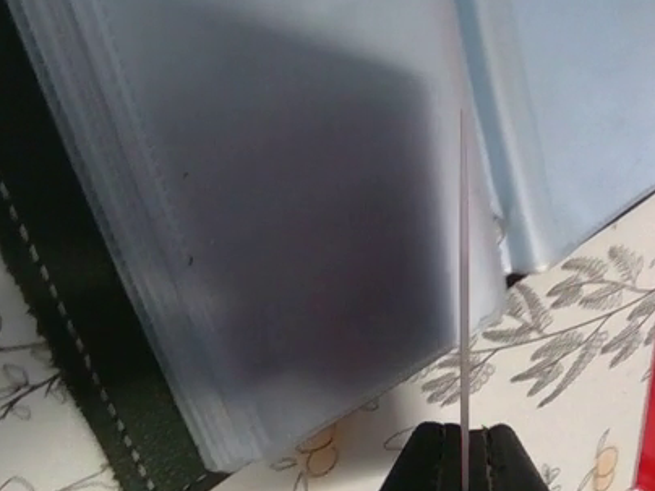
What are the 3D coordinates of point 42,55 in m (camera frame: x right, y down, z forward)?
(-0.034, -0.023, 0.092)

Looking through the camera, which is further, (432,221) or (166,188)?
(432,221)

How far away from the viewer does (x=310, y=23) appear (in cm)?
10.3

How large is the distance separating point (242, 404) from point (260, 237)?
27mm

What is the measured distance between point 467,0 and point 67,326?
83 mm

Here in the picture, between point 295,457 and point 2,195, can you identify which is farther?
point 295,457

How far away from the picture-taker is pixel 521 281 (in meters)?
0.16

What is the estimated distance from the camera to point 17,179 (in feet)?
0.32

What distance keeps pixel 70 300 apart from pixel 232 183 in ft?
0.09

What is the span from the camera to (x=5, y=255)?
3.96 inches

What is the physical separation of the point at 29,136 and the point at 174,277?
0.03 meters

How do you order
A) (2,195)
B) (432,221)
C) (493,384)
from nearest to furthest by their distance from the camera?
1. (2,195)
2. (432,221)
3. (493,384)

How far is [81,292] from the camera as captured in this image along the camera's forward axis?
0.342ft

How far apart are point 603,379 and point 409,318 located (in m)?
0.09

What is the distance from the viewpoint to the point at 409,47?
112 mm

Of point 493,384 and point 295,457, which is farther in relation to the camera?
point 493,384

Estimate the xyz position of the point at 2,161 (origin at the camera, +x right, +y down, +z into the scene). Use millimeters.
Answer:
(-40, -11, 96)

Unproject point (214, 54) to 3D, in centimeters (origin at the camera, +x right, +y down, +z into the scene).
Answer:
(-1.5, -2.6, 9.8)

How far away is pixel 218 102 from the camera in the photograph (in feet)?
0.33

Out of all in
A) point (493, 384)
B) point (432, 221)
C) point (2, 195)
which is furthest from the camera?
point (493, 384)

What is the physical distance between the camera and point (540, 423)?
171 mm

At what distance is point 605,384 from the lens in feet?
0.60
